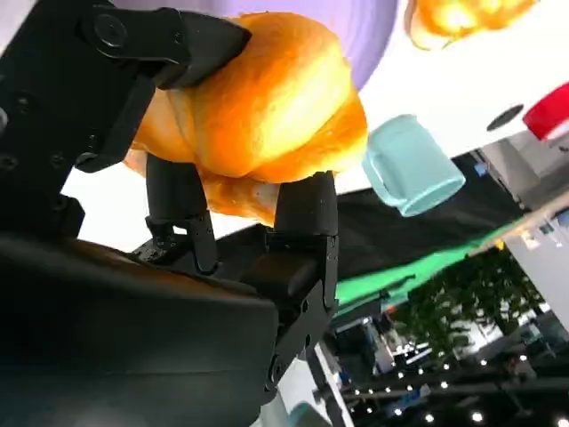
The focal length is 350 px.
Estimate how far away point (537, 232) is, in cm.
192.2
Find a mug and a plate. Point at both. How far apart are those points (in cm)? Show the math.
Mug: at (410, 170), depth ≈ 36.6 cm
Plate: at (364, 22), depth ≈ 23.0 cm
Gap in the image plane ≈ 11.2 cm
Depth gap = 36.6 − 23.0 = 13.6 cm
Distance = √(gap in the image plane² + depth gap²) = √(11.2² + 13.6²) = 17.6 cm
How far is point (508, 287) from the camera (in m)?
3.04
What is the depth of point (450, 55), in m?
0.33
